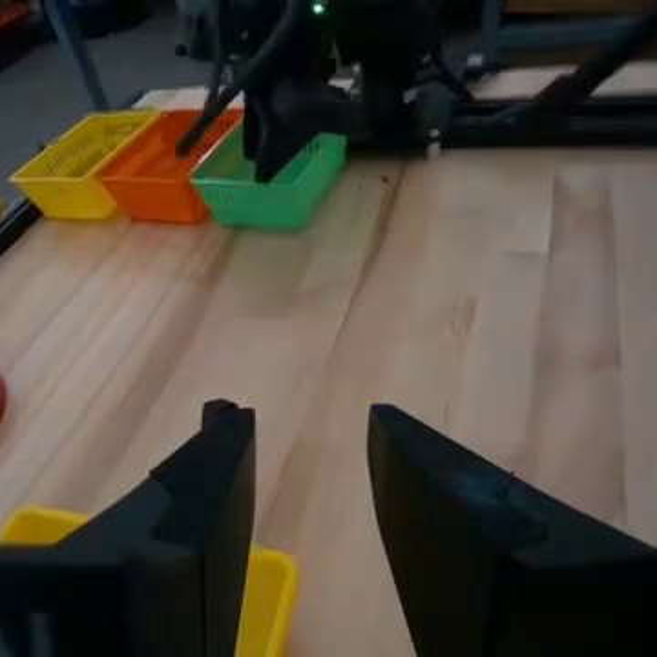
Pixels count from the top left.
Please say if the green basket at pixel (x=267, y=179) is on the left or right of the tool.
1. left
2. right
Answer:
1. left
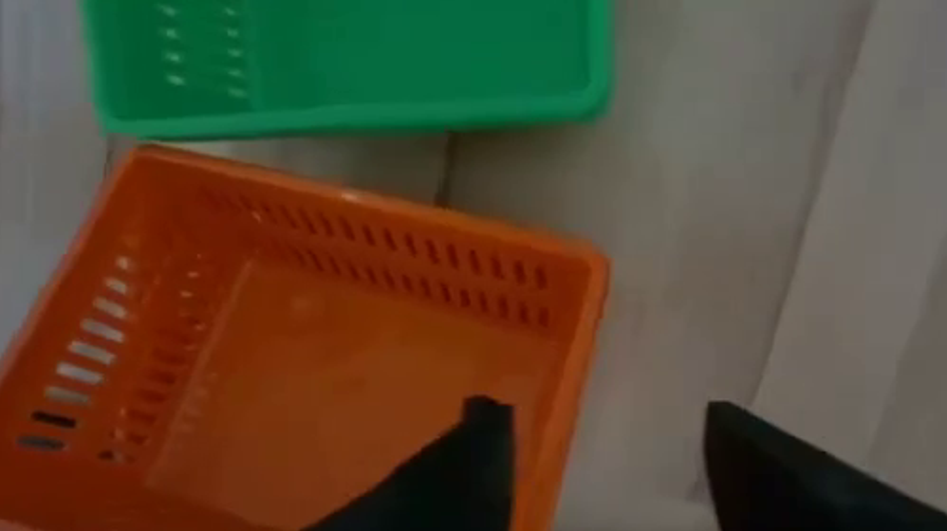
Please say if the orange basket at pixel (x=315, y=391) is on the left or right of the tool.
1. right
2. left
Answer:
2. left
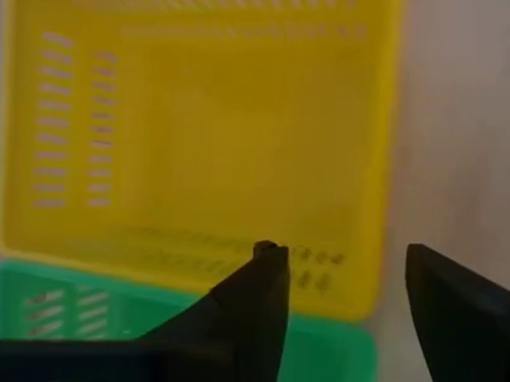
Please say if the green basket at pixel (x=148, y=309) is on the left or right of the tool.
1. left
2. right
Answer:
1. left
